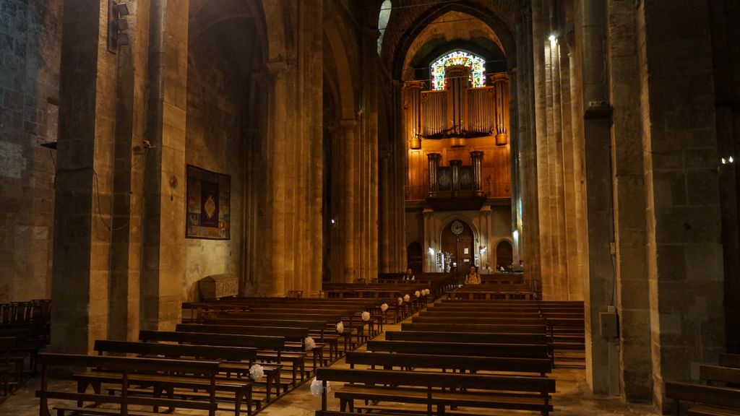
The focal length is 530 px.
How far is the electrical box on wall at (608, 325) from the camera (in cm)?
606.6
